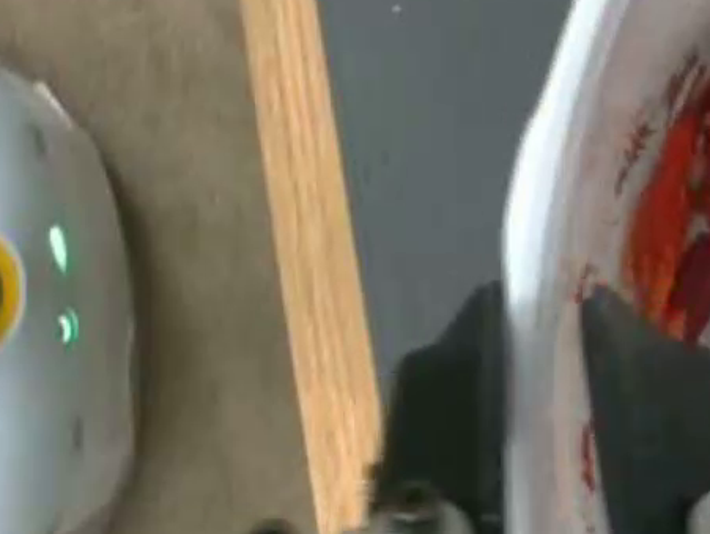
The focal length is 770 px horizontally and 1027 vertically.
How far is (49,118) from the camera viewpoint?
0.893m

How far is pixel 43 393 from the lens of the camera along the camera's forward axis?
0.811m

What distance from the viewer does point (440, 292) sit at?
213mm

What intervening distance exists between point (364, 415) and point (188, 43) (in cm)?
87.5

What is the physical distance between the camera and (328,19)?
22.1cm

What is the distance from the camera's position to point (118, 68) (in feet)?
3.422

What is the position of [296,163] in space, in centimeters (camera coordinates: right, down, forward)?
(-1.5, -2.2, 22.2)

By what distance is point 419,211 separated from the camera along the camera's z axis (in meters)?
0.215

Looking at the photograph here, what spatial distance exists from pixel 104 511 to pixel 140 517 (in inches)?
3.85

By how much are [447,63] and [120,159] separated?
2.903 ft

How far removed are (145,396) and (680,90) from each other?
0.919 m

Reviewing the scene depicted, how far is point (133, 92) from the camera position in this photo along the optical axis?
1.039 meters

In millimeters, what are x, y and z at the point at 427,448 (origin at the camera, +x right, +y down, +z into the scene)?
(10, 18, 99)

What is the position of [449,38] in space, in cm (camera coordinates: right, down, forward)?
(2.7, -4.9, 21.6)

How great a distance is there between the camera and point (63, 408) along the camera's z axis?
0.826 meters

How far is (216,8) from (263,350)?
1.095 feet

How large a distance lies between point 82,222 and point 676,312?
2.580 ft

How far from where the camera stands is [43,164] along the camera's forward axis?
855 millimetres
